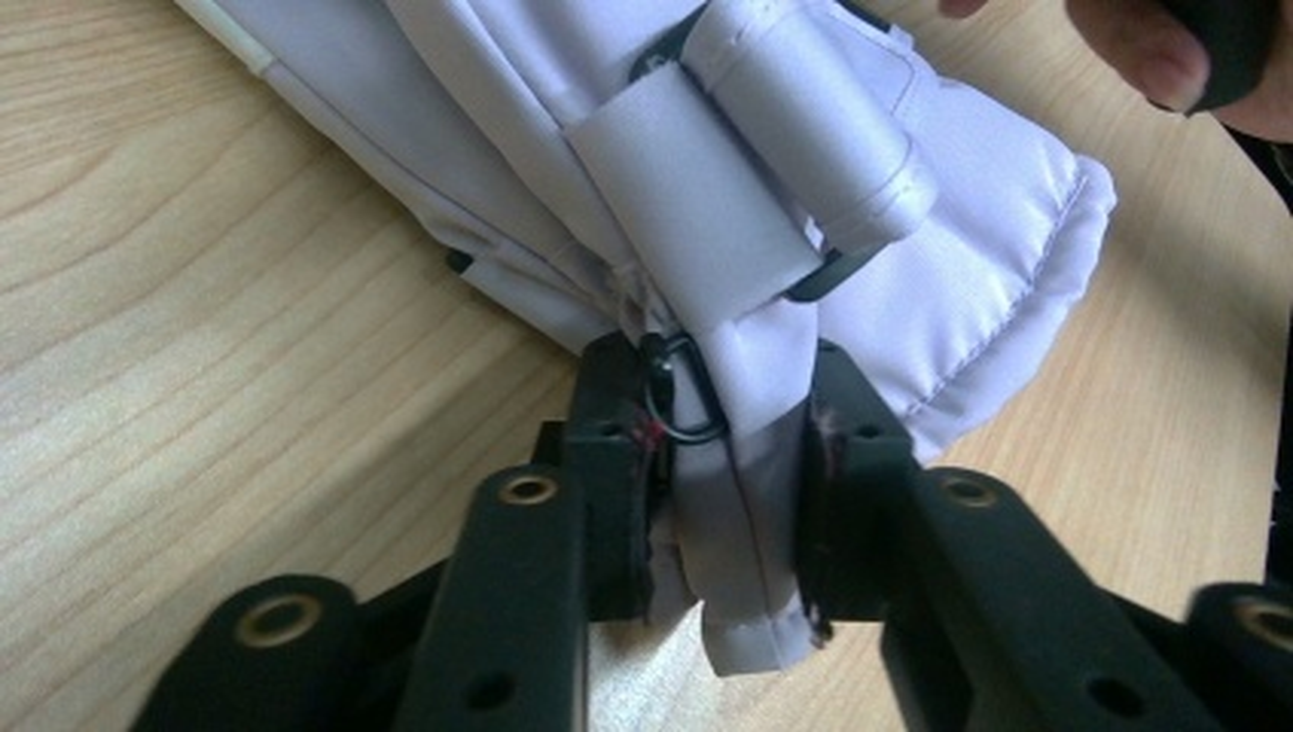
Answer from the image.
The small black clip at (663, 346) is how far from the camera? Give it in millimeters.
The small black clip at (663, 346) sits about 81 mm away.
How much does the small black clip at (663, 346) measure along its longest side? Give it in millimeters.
My estimate is 15 mm.
